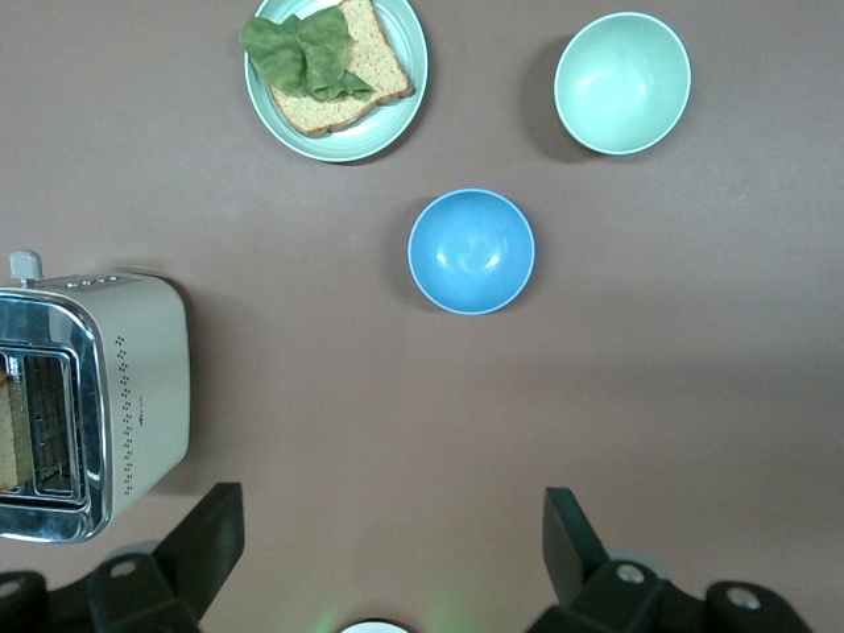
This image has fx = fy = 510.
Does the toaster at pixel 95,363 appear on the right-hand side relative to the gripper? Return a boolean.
false
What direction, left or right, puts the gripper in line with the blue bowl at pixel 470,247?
right
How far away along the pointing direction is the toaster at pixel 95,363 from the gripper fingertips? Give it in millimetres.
300 millimetres
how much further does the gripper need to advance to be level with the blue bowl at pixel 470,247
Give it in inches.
17.0 inches
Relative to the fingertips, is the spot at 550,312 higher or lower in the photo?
higher
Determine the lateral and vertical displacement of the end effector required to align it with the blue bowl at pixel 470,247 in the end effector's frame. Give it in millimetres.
right: 60 millimetres / up: 110 millimetres
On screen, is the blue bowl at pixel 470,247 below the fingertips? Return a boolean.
false
